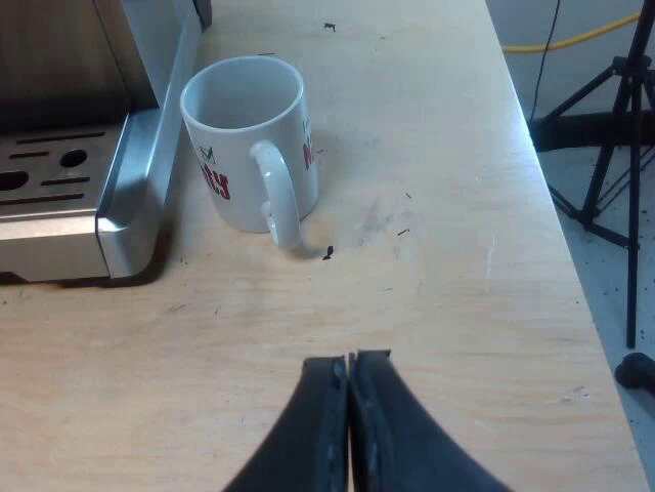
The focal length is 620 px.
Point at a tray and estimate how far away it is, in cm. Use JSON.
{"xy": [41, 185], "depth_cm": 42.7}
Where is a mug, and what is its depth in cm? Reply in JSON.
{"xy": [247, 144], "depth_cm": 39.1}
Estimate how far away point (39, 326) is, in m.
0.420
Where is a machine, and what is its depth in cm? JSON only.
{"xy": [132, 195], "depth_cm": 41.8}
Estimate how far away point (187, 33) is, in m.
0.566
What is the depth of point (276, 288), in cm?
42.4
